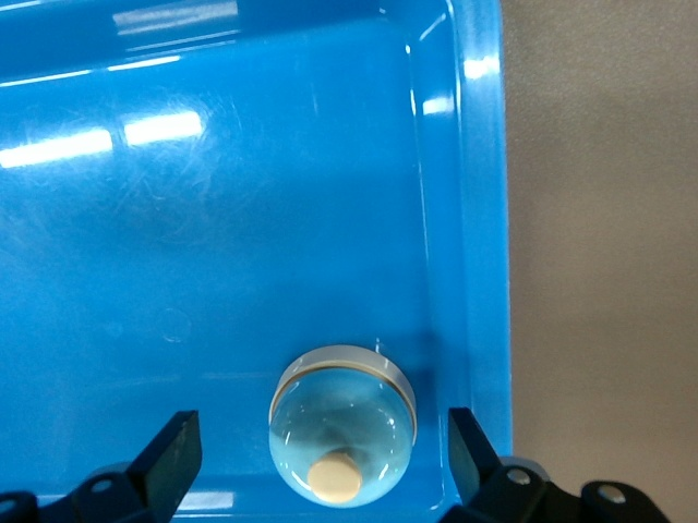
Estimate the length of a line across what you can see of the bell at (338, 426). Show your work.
Real size: about 5.9 cm
Endpoints: (268, 426), (417, 426)
Size in the image = 417 - 268 = 149 px
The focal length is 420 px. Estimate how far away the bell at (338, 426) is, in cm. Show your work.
Depth = focal length * real size / size in the image = 420 * 5.9 / 149 = 16.6 cm
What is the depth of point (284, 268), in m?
0.175
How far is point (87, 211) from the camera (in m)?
0.177
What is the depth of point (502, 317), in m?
0.141
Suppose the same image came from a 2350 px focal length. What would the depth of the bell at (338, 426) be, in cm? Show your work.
Depth = focal length * real size / size in the image = 2350 * 5.9 / 149 = 93.1 cm
